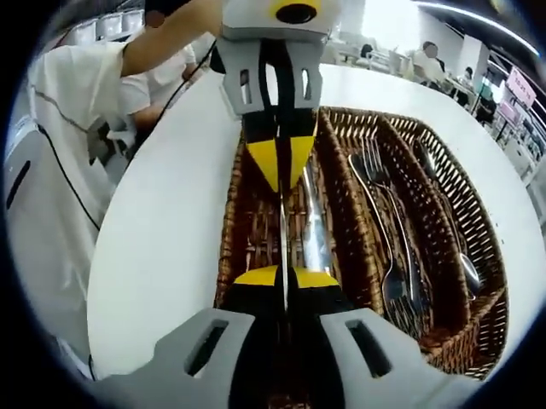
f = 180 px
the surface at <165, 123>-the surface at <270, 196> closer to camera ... The surface at <270, 196>
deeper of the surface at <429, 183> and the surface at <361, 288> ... The surface at <429, 183>
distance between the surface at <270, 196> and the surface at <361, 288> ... 11.4 cm
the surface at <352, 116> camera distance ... 20.0 cm
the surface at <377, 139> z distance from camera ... 21.1 cm
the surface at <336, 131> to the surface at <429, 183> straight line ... 13.1 cm
